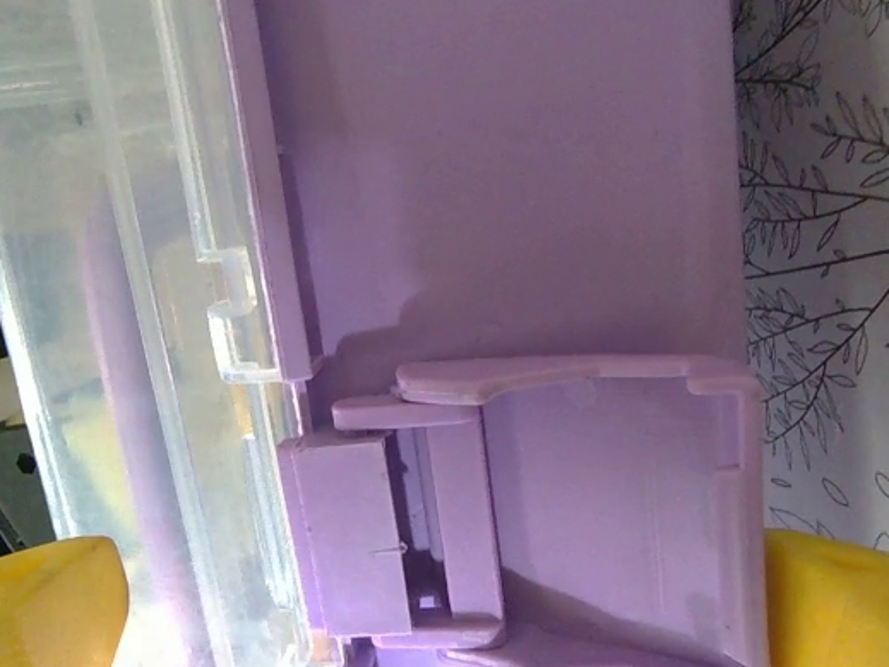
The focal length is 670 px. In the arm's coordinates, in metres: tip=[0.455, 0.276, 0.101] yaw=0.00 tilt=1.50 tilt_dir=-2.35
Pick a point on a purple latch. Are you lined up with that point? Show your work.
Purple latch: at (554, 499)
Spot straight below the gripper: (429, 564)
Offset right in the picture ≈ -0.006 m (measured parallel to the ground, though from here the point appears right of the landing spot)
Offset up in the picture ≈ 0.012 m
Picture right, in the arm's axes = (cos(yaw), sin(yaw)) = (cos(0.00), sin(0.00)) = (1.000, 0.000)
Picture up, in the arm's axes = (-sin(yaw), cos(yaw)) = (0.000, 1.000)
Move = offset right * picture right + offset up * picture up = -0.006 * (1.000, 0.000) + 0.012 * (0.000, 1.000) = (-0.006, 0.012) m
Goal = tip + move = (0.455, 0.276) + (-0.006, 0.012) = (0.449, 0.288) m
Distance to move = sqrt((-0.006)^2 + 0.012^2) = 0.013 m
Lined up (within 0.02 m)? 0.013 < 0.02, so yes
